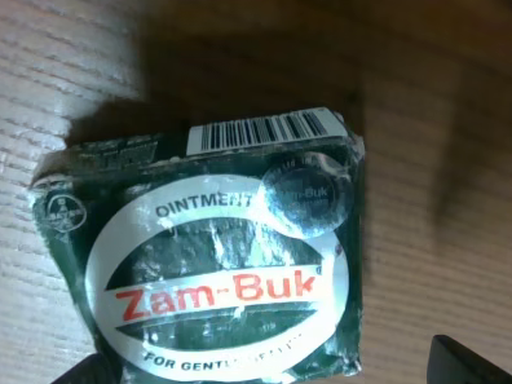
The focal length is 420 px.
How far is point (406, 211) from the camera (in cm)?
11.2
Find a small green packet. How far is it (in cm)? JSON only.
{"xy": [197, 221], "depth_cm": 8.3}
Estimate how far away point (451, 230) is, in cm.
11.6
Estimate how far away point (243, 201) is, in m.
0.081
